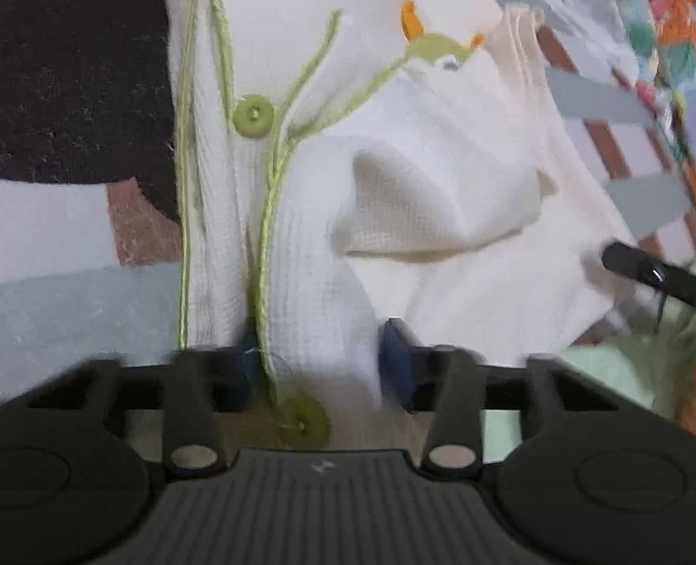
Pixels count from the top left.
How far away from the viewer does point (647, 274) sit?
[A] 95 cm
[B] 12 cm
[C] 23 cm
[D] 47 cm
C
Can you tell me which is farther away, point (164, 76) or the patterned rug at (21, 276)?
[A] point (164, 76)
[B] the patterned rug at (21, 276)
A
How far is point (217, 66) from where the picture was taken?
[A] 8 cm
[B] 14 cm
B
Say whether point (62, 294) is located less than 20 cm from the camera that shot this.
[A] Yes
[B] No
A
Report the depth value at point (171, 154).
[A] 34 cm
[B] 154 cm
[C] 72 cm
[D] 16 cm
D
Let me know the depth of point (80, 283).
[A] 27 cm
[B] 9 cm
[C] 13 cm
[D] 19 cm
C
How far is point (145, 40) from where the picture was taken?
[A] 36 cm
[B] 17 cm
B
